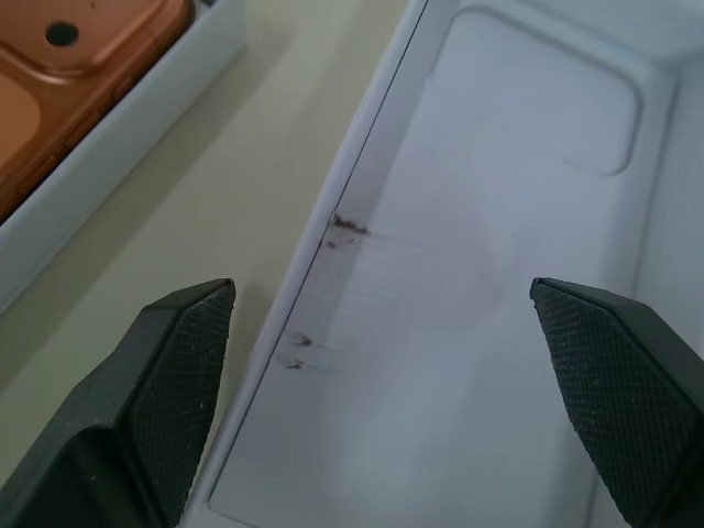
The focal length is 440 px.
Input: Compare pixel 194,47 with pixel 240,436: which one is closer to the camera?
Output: Going with pixel 240,436.
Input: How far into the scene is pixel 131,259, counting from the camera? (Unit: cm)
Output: 10.6 cm, roughly.
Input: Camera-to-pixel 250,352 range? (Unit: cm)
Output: 10.4 cm or so.
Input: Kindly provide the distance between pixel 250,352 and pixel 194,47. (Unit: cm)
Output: Around 7.9 cm, point to point.
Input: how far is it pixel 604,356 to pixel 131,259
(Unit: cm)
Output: Just about 10.4 cm.
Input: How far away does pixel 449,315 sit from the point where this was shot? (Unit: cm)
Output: Maybe 11.5 cm.
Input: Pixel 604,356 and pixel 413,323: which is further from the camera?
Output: pixel 413,323
